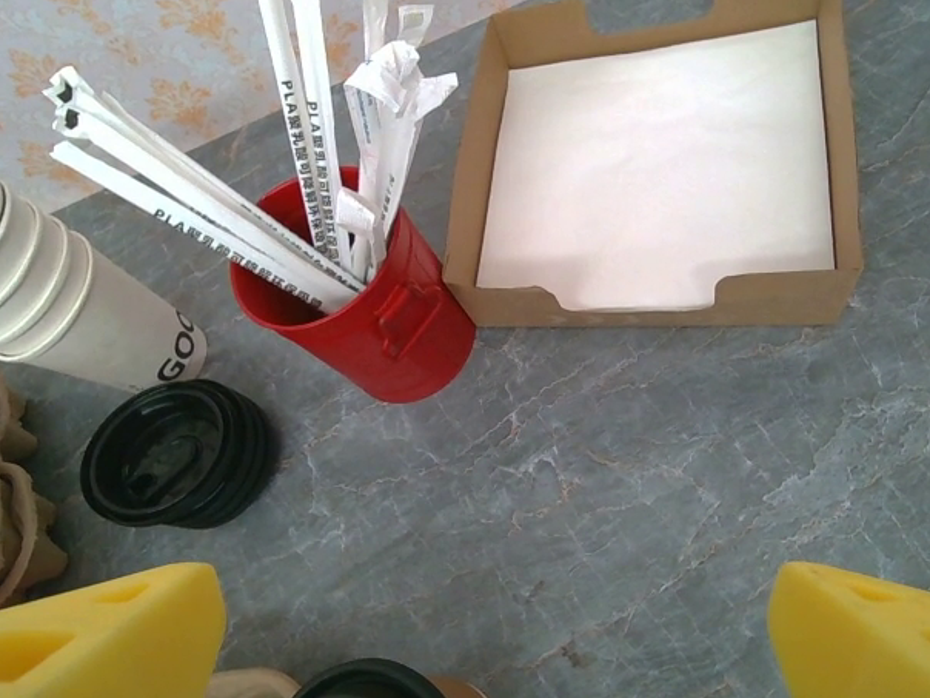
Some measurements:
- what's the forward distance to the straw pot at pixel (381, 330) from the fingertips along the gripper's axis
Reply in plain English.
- Measured along the approach axis, the fingertips are short of the straw pot at pixel (381, 330) by 8.0 inches.
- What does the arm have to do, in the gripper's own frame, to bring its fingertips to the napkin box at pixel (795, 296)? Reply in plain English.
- In the end effector's own frame, reaching the napkin box at pixel (795, 296) takes a move of 5.8 inches right, 1.0 inches down and 8.2 inches forward.
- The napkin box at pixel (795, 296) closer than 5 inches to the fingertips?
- Nope
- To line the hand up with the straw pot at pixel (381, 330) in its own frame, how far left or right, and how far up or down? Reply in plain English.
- The sideways and vertical offset from the gripper's axis to the straw pot at pixel (381, 330) is 2.2 inches left and 1.7 inches down.
